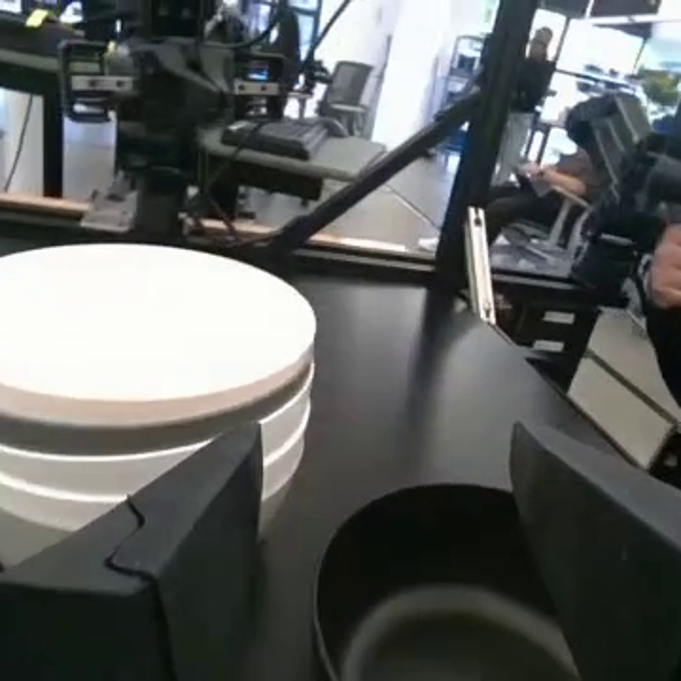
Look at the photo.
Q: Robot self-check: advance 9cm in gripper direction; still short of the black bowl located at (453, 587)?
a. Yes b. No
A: a.
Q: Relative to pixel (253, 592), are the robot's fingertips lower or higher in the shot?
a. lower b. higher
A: b.
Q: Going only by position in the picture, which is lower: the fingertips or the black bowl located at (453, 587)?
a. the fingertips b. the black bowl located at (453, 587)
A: b.
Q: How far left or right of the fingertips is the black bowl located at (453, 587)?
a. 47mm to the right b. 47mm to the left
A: a.
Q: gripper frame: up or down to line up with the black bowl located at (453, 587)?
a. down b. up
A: a.
